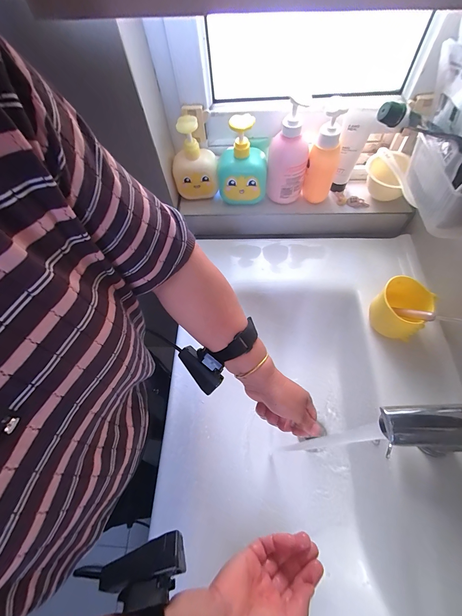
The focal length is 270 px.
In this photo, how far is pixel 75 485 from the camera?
228 mm

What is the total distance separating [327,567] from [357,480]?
0.471 ft

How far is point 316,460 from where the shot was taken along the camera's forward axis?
0.54 metres

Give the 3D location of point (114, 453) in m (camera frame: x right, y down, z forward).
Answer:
(-0.120, 0.150, 0.278)

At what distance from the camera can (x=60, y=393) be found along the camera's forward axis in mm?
207

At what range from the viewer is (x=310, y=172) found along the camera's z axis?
0.56 meters

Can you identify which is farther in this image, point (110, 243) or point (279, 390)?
point (279, 390)

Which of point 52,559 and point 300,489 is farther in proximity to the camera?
point 300,489

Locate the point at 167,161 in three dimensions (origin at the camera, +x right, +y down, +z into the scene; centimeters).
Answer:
(-13.5, -31.3, 57.6)

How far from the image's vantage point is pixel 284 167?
52.9cm

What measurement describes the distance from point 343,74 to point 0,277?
58.0cm

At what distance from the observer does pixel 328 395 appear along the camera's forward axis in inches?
23.01

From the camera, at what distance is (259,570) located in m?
0.30

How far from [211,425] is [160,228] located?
348 mm

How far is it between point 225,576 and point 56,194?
1.213 feet

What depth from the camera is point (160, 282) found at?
0.31 metres

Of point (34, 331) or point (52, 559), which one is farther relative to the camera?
point (52, 559)

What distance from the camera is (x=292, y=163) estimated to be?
0.52 metres

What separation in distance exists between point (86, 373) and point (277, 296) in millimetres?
435

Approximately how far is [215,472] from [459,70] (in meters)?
0.66

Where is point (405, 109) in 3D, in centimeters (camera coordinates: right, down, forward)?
(21.0, -23.9, 32.5)

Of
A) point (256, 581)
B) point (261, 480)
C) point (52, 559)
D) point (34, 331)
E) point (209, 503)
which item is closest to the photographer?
point (34, 331)

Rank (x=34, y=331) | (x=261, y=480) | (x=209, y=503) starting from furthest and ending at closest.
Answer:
(x=261, y=480)
(x=209, y=503)
(x=34, y=331)
